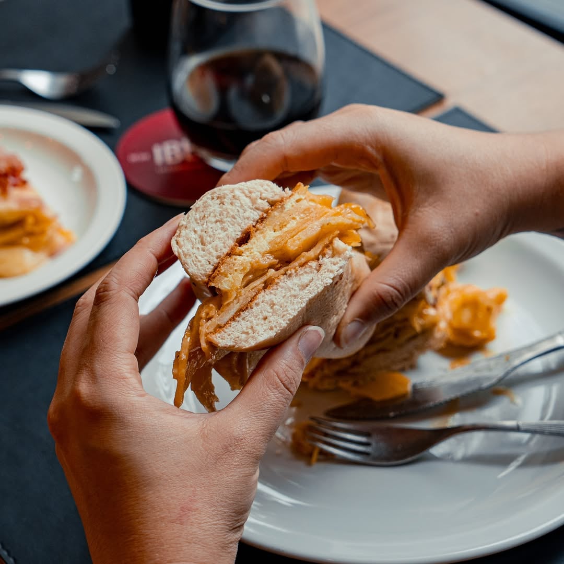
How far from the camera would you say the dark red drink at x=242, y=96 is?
563mm
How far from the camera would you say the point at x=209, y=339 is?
415mm
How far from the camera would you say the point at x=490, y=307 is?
513mm
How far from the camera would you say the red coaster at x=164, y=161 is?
627mm
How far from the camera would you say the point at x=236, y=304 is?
421mm
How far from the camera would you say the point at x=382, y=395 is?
491mm
